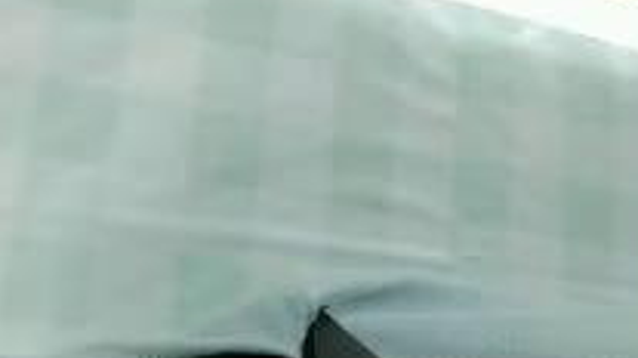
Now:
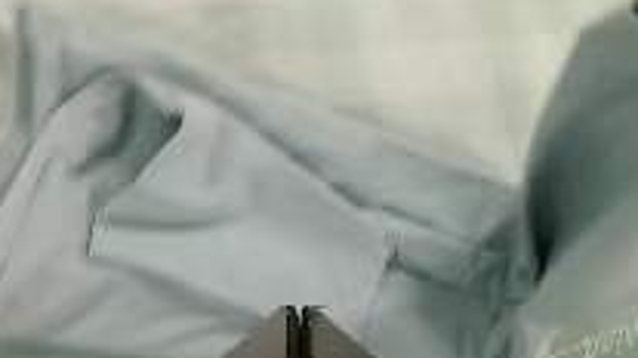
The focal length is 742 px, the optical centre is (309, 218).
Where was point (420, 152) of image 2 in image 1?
out of view
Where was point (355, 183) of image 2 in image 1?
out of view
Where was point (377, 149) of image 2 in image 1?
out of view
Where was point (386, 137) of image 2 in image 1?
out of view
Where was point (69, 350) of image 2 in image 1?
out of view
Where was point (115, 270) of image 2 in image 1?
out of view
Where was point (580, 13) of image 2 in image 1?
out of view
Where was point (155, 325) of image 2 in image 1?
out of view
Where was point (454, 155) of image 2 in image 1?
out of view
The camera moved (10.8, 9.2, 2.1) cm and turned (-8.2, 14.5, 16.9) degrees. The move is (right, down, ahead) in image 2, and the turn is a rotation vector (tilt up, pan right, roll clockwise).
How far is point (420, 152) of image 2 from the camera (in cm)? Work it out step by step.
In image 1: out of view, so can't triangulate
Estimated depth ≈ 52.6 cm
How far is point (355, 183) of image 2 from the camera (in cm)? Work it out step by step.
In image 1: out of view, so can't triangulate
Estimated depth ≈ 49.4 cm
